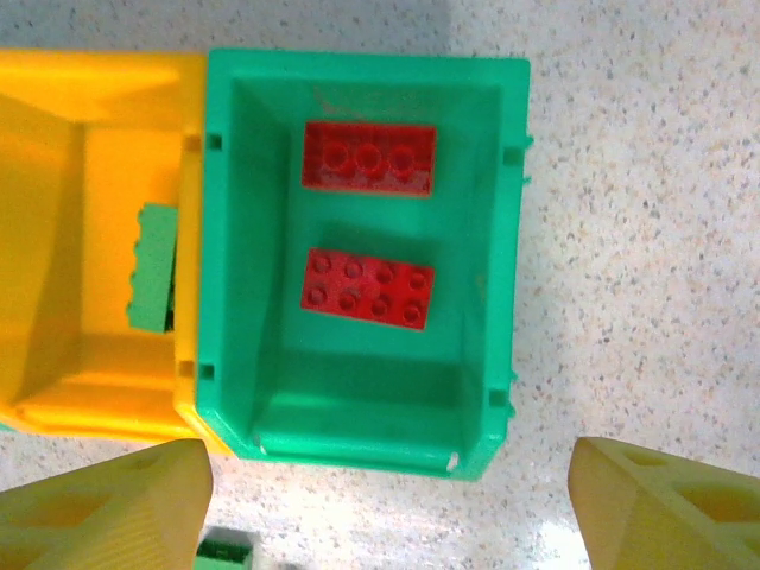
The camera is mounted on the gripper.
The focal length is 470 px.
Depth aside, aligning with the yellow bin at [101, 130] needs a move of 0.161 m left and 0.038 m up.
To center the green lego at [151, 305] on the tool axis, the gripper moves 0.117 m left and 0.037 m down.
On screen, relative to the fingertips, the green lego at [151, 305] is higher.
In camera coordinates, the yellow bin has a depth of 0.260 m.
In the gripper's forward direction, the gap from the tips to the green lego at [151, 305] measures 0.135 m.
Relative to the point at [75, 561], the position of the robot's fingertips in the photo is higher.
